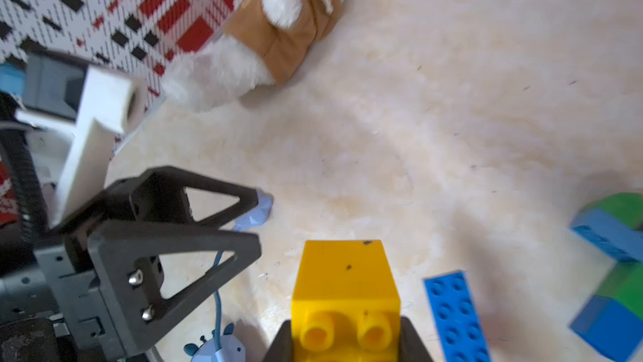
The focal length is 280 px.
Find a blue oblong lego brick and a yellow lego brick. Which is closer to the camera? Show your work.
Blue oblong lego brick: at (460, 332), depth ≈ 20.7 cm
Yellow lego brick: at (345, 305), depth ≈ 8.0 cm
Depths: 8.0 < 20.7
Closer: yellow lego brick
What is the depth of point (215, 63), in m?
0.333
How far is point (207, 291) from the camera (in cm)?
16.3
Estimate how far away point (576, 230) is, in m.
0.285
